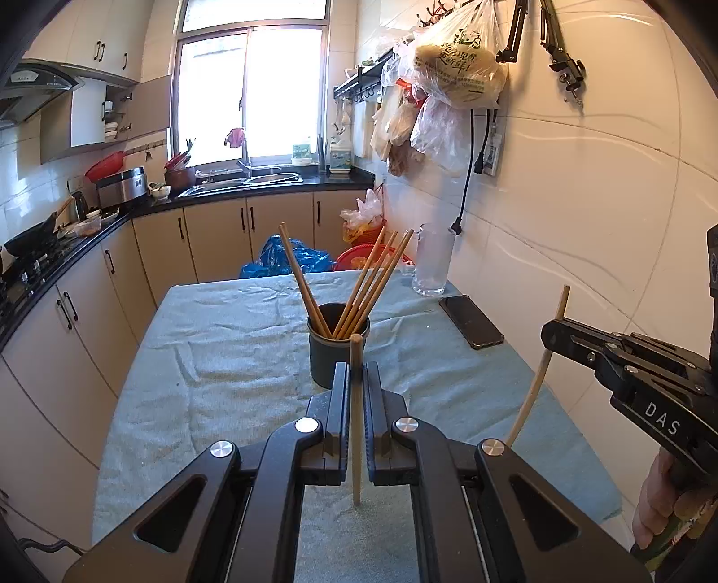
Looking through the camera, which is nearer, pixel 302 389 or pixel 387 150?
pixel 302 389

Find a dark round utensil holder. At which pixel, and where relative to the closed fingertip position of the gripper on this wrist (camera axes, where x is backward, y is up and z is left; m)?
(338,354), offset (-0.211, -0.036, 0.024)

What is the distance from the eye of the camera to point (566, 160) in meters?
0.387

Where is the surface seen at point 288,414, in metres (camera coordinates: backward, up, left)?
(-0.338, -0.154, 0.092)

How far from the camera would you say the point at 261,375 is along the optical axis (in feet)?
1.289

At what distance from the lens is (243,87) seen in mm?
1413

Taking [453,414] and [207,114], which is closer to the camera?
[453,414]

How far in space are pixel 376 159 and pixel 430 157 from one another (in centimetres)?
79.8

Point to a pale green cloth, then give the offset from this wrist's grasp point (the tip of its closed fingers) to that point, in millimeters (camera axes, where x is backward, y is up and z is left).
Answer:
(234,359), offset (-282, -64, 201)

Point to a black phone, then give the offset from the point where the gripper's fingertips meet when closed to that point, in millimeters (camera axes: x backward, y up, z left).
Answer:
[471,322], offset (-395, -13, -233)

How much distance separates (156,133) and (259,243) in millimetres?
1236

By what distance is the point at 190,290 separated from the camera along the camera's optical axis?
574 mm

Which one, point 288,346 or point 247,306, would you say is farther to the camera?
point 247,306

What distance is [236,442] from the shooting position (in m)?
0.290

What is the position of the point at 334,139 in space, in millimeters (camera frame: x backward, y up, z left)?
(-1640, 1076, 155)

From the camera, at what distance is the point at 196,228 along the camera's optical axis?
51.43 inches

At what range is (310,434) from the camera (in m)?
0.074

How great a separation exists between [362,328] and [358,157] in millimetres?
1597

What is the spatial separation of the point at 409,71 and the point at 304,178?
3.732ft

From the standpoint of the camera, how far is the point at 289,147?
1774mm

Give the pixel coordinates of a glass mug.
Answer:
(432, 265)
